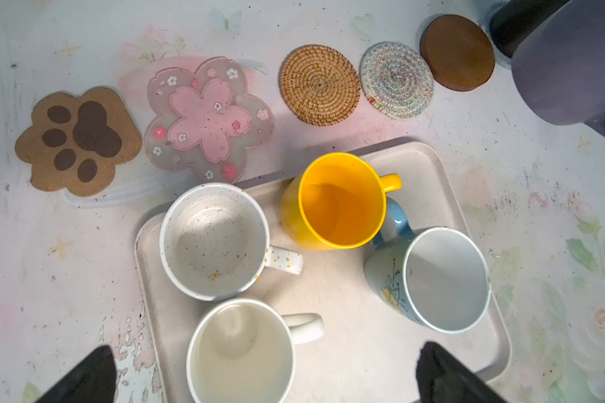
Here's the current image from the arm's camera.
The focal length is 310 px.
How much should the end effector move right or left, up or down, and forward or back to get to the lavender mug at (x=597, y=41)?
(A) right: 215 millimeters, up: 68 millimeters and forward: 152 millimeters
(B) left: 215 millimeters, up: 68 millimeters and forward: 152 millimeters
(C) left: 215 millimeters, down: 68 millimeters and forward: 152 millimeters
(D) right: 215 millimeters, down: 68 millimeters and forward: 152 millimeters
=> (A) right: 215 millimeters, up: 68 millimeters and forward: 152 millimeters
